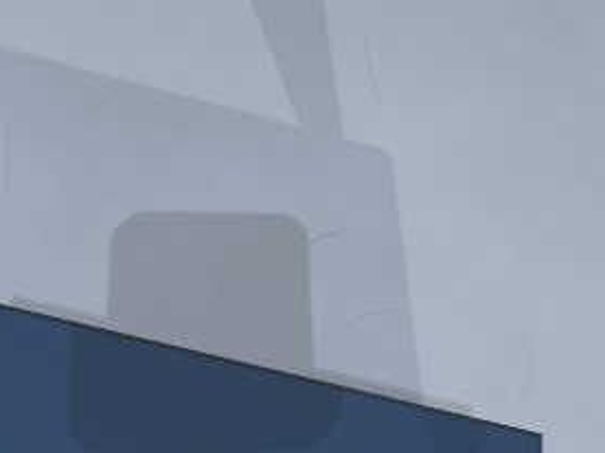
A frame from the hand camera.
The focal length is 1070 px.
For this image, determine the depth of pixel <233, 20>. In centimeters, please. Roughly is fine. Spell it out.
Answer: Twenty-two centimetres
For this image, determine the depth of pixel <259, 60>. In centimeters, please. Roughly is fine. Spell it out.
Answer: Twenty-two centimetres
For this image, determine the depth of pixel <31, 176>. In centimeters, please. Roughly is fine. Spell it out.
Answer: Nineteen centimetres
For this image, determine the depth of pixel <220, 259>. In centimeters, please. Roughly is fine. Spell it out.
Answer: Nineteen centimetres
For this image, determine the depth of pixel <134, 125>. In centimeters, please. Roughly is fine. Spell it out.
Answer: Twenty centimetres
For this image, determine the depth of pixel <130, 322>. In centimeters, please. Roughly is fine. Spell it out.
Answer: Eighteen centimetres
